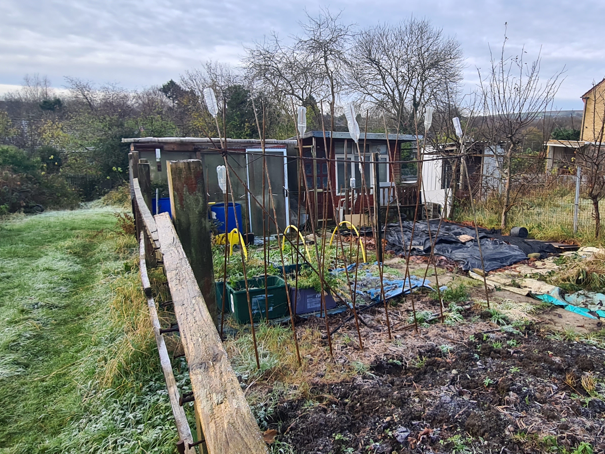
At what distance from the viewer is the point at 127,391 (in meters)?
2.81

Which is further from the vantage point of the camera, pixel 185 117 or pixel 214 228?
pixel 185 117

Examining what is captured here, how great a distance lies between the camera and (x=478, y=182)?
367 inches

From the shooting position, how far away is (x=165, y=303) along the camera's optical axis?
2958 mm

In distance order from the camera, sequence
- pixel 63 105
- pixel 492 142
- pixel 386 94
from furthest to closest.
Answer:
pixel 63 105 → pixel 386 94 → pixel 492 142

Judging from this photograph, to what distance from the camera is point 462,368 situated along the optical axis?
282 cm

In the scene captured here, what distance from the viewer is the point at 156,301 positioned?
416cm

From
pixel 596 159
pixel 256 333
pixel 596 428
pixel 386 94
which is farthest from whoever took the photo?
pixel 386 94

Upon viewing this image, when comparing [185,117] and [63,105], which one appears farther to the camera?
[63,105]

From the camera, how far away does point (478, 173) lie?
9.84m

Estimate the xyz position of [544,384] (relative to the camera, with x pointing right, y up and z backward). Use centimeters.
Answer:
(162, -105, -254)

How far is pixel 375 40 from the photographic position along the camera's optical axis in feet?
55.6

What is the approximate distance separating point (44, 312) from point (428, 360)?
3.75 metres

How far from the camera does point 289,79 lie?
1615cm

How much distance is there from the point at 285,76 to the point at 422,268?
12292 mm

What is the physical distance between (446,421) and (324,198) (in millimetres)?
2439

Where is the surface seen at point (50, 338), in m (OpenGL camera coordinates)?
(-2.10, -0.96, -3.99)

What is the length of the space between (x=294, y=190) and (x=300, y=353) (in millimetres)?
6406

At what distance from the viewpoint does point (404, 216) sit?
941 centimetres

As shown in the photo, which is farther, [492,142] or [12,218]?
[12,218]

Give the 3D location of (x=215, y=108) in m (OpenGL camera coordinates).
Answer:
(-0.50, 0.73, -2.67)

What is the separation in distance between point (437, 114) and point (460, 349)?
1266cm

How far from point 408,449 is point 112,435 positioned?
159 cm
